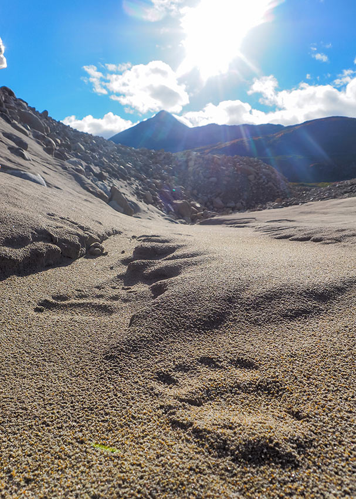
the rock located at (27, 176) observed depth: 2.90 meters
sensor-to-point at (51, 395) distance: 1.21 meters
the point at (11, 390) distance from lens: 1.22 meters
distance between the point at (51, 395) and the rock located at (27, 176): 2.25 meters
